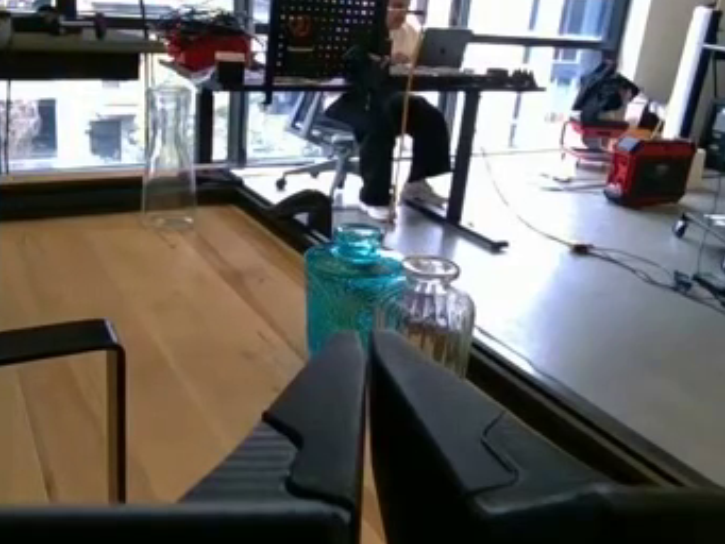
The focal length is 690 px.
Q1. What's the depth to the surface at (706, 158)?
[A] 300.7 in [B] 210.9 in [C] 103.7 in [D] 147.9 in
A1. B

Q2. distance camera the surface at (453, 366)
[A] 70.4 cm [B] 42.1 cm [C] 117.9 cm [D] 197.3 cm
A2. B

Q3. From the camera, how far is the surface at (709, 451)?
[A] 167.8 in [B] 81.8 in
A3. B

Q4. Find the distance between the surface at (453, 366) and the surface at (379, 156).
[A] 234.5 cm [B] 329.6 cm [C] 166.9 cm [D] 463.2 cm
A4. B

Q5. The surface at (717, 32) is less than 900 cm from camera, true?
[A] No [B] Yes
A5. B

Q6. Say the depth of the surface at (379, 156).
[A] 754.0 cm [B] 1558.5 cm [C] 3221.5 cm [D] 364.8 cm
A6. D

